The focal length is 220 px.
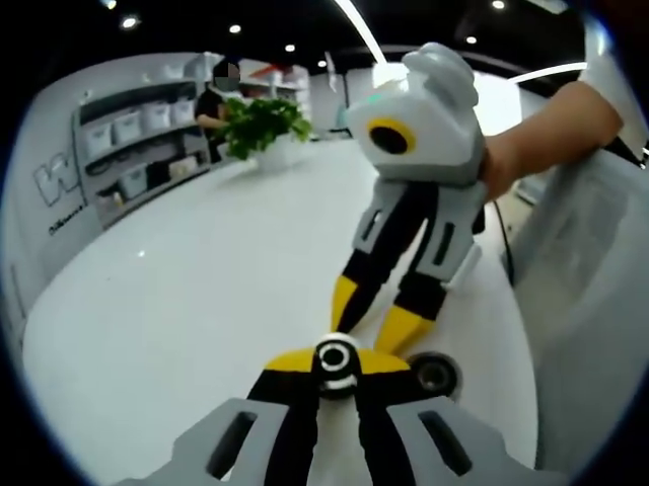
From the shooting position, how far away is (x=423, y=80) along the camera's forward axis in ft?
0.25

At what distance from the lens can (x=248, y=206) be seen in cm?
42.5

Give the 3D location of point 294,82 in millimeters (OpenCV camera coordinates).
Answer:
(-704, -3179, 3158)

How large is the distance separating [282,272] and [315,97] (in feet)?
17.38

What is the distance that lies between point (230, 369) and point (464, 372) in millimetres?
170

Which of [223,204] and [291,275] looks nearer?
[291,275]

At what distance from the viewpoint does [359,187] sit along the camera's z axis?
0.46 metres

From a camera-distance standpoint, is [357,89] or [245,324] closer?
[245,324]

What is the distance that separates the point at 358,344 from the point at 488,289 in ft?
0.49

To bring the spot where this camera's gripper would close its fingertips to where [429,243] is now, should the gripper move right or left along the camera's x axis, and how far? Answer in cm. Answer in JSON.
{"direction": "right", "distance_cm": 5.2}

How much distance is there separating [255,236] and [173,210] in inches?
16.69

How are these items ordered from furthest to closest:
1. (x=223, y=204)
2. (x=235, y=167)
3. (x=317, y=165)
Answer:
(x=235, y=167) > (x=317, y=165) > (x=223, y=204)

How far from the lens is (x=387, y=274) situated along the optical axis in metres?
0.16

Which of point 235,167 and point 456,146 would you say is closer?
point 456,146

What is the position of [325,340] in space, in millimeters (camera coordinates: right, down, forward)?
(-4, 59, 131)

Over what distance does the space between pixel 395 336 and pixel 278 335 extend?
93 millimetres

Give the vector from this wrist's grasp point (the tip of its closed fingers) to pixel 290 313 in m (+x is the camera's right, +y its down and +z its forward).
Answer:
(-0.039, -0.004, 0.063)

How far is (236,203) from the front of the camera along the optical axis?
18.04 inches

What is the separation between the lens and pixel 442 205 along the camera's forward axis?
0.379ft

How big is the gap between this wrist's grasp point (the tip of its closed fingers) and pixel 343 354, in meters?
0.01

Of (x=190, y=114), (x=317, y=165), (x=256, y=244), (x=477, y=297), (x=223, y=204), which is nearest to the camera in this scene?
(x=477, y=297)

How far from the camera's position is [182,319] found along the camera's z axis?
0.17 metres

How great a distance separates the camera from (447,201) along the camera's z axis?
0.11m

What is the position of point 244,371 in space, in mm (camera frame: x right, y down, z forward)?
(-63, 89, 131)

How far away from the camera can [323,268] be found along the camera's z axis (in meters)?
0.23

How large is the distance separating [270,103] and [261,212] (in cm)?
48.1

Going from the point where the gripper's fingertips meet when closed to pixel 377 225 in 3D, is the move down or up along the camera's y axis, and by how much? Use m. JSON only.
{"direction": "up", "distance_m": 0.076}
